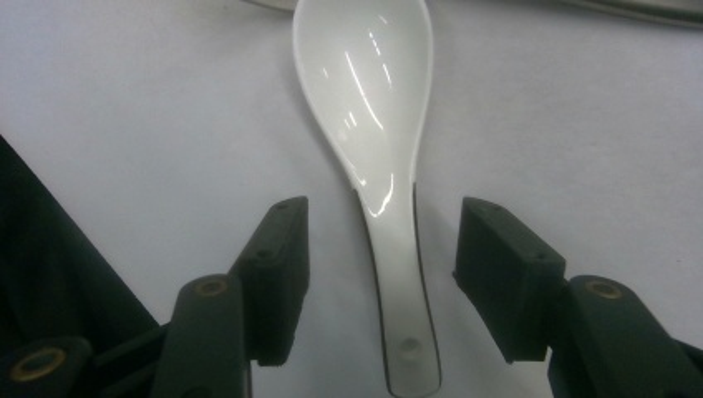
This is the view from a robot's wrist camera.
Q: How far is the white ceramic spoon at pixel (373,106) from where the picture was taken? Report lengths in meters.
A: 0.110
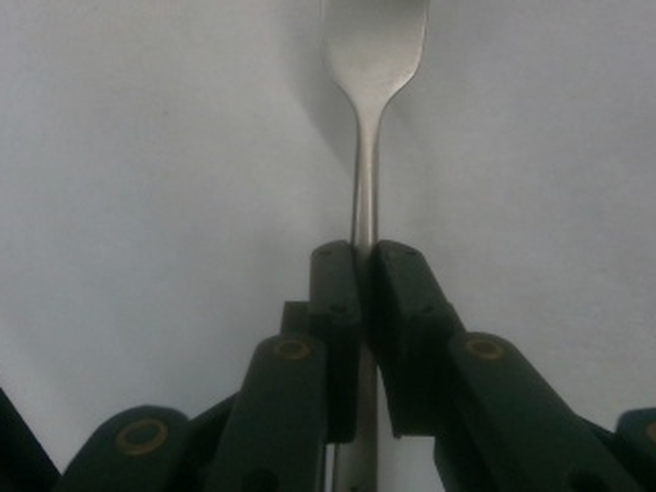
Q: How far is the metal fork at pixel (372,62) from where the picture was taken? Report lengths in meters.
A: 0.082
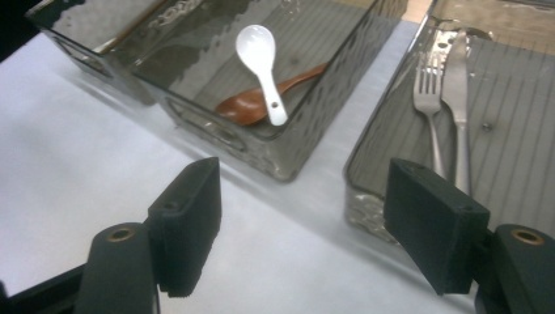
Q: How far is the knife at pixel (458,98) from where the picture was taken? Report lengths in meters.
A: 0.254
